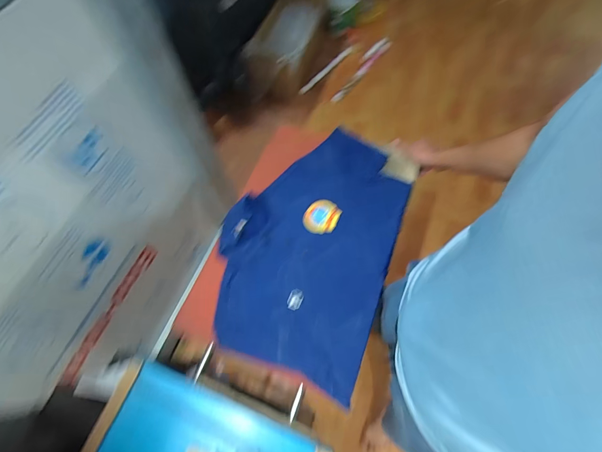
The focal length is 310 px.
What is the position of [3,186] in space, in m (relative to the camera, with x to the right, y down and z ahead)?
(-0.561, -0.074, 0.593)

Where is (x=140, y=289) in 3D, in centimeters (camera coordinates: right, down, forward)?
(-60.9, 24.0, 119.2)

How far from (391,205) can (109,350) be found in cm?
110.9

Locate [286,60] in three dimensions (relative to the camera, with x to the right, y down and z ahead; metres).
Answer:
(-0.075, -0.864, 1.645)

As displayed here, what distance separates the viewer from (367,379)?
124.8 cm

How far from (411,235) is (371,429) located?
876 millimetres

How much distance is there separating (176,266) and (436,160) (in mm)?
1015

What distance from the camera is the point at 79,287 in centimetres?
80.5

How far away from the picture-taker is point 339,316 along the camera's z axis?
2.183 ft

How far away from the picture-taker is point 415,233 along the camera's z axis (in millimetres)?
1594

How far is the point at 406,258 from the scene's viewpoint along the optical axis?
62.16 inches

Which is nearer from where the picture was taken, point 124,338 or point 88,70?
point 88,70

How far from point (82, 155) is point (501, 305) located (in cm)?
80.7

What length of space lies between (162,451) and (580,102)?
716 millimetres

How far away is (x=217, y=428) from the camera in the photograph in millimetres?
549

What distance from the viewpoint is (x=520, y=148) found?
0.502 metres

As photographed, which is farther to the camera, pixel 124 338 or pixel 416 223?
pixel 416 223

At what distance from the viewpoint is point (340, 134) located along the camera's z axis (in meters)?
0.809

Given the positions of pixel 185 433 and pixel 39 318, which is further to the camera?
pixel 39 318

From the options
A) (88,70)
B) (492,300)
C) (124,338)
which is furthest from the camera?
(124,338)

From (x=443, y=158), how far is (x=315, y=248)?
33.8 cm

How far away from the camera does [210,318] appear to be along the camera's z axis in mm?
1081

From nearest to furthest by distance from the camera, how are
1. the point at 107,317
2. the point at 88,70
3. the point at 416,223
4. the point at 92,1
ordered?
the point at 92,1
the point at 88,70
the point at 107,317
the point at 416,223
